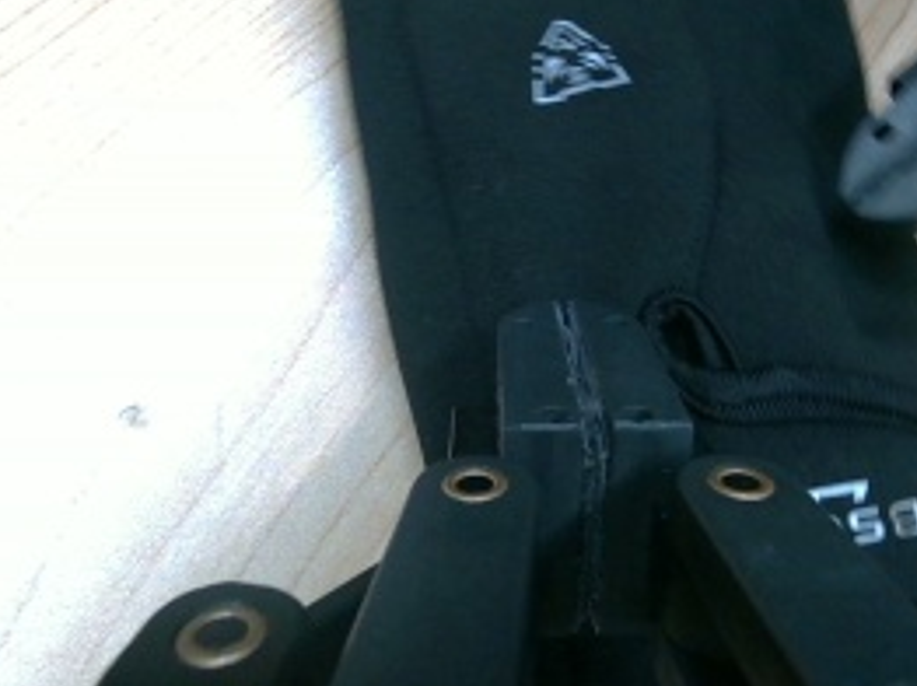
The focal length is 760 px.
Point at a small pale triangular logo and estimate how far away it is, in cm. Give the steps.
Location: (575, 68)
Opposite edges: (533, 63), (617, 63)
Size in the image = 617 - 533 = 84 px
Physical size ≈ 1.4 cm
Distance from the camera = focal length · physical size / size in the image = 760 · 1.4 / 84 = 12.7 cm
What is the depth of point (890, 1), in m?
0.179
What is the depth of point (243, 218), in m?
0.124
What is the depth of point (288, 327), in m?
0.119
